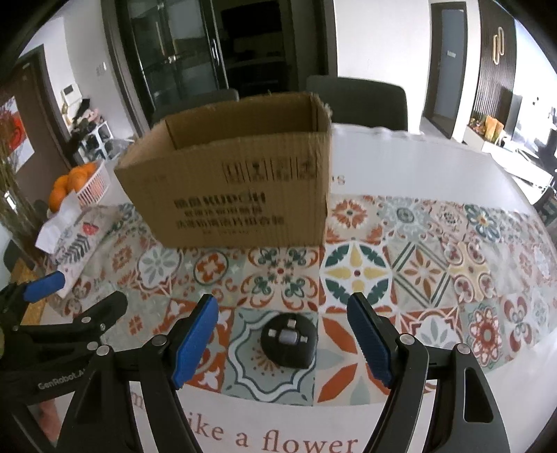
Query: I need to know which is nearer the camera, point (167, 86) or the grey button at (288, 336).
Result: The grey button at (288, 336) is the nearer one.
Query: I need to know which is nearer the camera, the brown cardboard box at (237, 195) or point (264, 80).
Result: The brown cardboard box at (237, 195) is the nearer one.
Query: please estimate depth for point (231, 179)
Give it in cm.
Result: 19.0 centimeters.
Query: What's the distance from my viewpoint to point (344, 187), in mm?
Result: Maybe 336 millimeters.
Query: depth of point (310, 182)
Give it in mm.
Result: About 185 millimeters from the camera.
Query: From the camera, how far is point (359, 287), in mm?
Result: Looks like 227 millimeters.
